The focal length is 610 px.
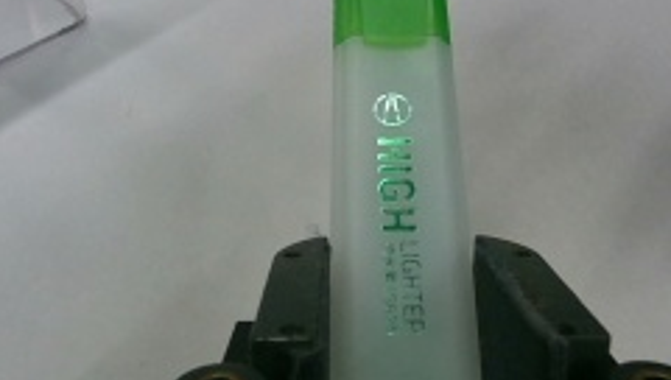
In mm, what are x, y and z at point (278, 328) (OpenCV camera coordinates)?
(-7, 16, 71)

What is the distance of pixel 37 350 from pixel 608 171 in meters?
0.20

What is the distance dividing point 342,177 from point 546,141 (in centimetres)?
15.6

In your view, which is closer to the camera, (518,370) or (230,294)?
(518,370)

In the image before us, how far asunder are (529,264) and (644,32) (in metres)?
0.24

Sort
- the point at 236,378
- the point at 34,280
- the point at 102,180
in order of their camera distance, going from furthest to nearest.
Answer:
the point at 102,180 → the point at 34,280 → the point at 236,378

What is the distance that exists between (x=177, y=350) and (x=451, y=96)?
0.340ft

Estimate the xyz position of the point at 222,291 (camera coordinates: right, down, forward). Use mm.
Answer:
(-32, 29, 172)

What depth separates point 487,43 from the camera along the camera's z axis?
0.26 m

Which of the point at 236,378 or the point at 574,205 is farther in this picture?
the point at 574,205

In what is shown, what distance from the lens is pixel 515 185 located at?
0.692 feet

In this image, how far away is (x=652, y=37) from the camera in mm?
277

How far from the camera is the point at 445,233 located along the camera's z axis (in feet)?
0.28

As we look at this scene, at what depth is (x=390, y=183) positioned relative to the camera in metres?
0.09

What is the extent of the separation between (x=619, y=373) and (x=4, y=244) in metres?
0.17

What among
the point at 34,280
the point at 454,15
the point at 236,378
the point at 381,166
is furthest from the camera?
the point at 454,15

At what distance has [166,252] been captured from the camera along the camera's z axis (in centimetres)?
17.8

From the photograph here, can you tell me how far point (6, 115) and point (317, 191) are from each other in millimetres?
105

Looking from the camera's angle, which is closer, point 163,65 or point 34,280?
point 34,280

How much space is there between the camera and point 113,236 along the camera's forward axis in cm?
17.9

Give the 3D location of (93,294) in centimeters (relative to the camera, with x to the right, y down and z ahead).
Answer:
(-6.7, 2.9, 16.7)

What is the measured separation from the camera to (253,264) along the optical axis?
0.18m

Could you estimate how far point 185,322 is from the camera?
16.5cm
